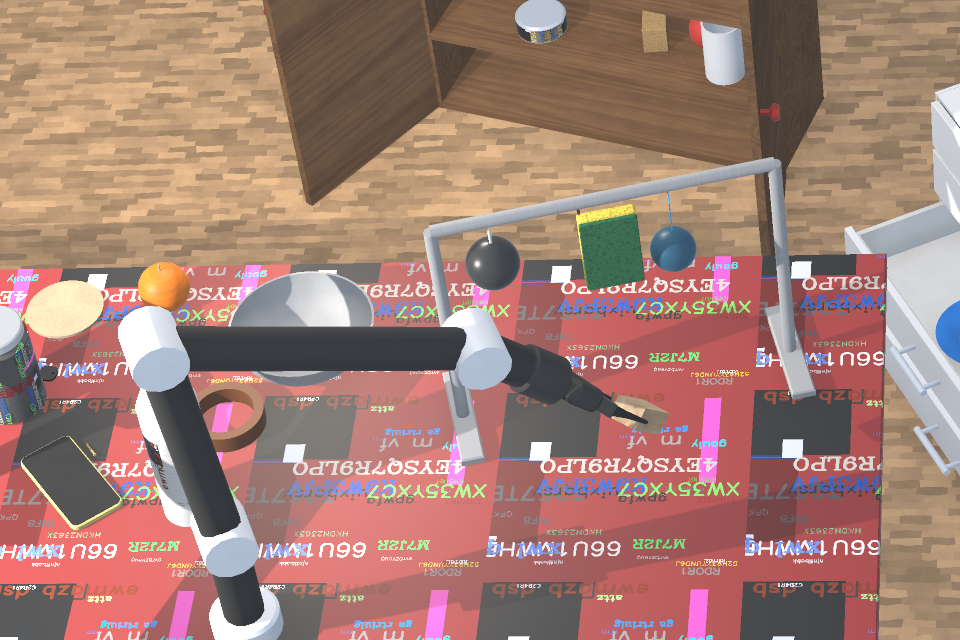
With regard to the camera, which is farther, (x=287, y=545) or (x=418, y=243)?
(x=418, y=243)

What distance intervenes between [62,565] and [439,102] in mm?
1796

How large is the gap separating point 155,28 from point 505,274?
6.933ft

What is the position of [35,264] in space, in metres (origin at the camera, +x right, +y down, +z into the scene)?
(-0.738, -0.092, 5.730)

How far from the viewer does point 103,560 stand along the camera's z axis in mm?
4270

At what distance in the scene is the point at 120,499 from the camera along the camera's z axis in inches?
170.40

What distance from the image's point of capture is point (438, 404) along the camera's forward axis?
4.388 meters

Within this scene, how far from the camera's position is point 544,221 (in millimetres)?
5653

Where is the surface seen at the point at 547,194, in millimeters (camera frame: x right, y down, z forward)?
(111, -207, 5698)

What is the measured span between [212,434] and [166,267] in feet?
0.934

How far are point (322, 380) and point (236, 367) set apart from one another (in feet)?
1.829

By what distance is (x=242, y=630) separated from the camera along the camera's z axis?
4.115 meters

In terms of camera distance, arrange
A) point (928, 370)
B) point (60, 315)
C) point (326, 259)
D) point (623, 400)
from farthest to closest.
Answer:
point (326, 259), point (928, 370), point (60, 315), point (623, 400)

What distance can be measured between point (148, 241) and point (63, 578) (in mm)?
1546

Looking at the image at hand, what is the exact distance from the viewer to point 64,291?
4.615 m

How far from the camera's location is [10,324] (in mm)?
4385

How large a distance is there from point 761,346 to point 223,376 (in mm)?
696

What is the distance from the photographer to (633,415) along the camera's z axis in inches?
159.80

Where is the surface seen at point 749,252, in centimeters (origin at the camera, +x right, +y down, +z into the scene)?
(43.3, -10.8, 554.3)

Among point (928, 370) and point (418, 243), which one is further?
point (418, 243)

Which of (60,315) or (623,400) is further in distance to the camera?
(60,315)

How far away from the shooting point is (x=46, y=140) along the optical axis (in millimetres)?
5948

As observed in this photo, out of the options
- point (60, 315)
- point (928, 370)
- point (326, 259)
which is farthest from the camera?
point (326, 259)
